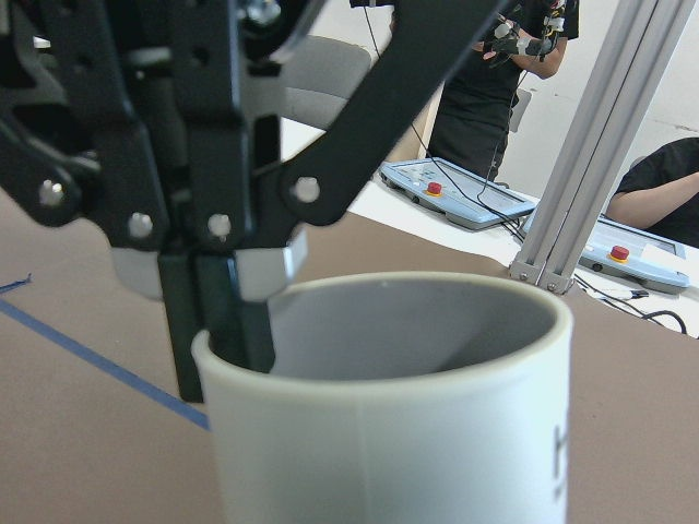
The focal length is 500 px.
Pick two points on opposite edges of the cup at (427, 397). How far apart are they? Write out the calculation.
Actual size ≈ 7.1 cm
Edge pixels: (204, 397), (568, 397)
Size in the image = 568 − 204 = 364 px
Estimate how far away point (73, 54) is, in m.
0.09
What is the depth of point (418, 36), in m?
0.09
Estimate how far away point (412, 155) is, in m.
1.24
